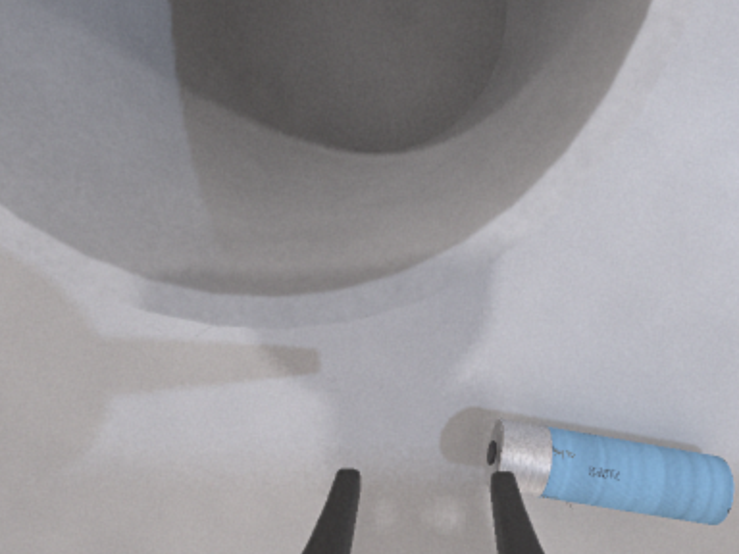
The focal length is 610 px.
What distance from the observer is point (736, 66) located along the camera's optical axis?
0.147m

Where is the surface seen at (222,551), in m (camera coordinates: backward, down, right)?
(-0.209, 0.095, -0.050)

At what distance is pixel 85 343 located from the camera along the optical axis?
189mm

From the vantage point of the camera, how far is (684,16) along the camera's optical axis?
0.044 metres

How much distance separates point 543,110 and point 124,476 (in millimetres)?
188

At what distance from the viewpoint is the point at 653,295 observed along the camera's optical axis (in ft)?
0.545

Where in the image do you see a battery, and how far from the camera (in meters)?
(612,472), 0.163 meters

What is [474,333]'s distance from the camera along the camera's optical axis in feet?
0.575

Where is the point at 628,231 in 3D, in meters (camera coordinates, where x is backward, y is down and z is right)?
(-0.162, -0.012, 0.071)

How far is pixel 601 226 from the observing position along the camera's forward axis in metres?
0.162

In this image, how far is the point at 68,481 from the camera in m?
0.205

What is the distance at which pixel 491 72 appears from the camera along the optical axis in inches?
5.91
